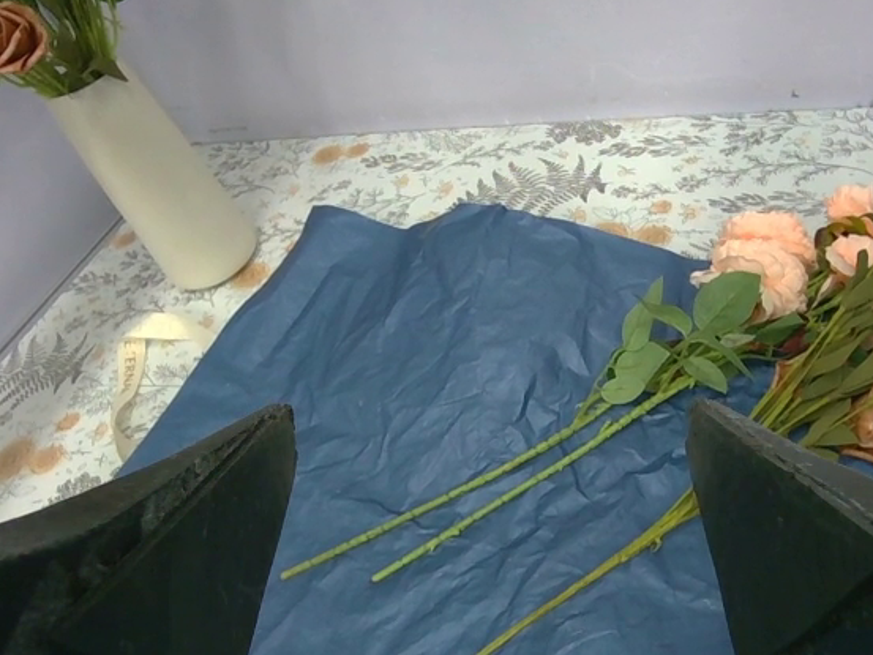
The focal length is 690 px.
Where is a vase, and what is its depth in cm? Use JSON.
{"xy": [194, 231], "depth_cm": 64.5}
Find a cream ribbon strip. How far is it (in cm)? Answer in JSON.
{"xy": [168, 327], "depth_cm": 65.0}
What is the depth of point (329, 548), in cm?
45.8
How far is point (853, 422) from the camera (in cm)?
39.2
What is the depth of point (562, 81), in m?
0.715
